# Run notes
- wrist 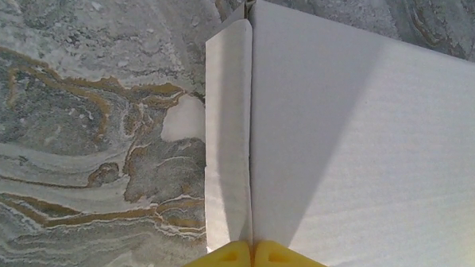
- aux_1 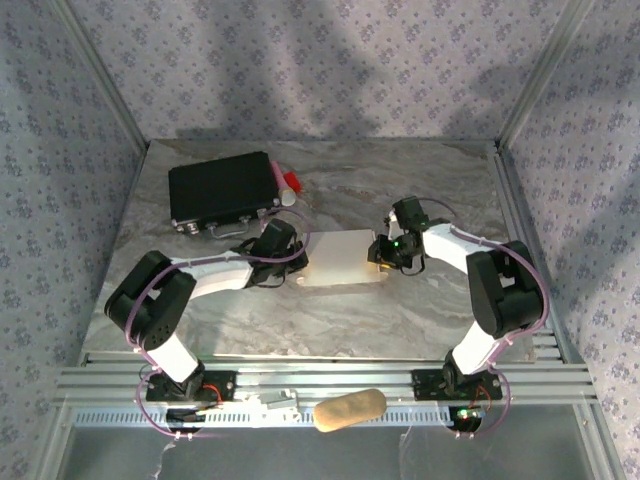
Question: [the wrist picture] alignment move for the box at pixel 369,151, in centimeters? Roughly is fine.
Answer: Needs 5 cm to the right and 1 cm up to point at the box at pixel 369,151.

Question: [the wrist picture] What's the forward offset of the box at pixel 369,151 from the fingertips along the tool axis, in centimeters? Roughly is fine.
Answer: The box at pixel 369,151 is 5 cm ahead.

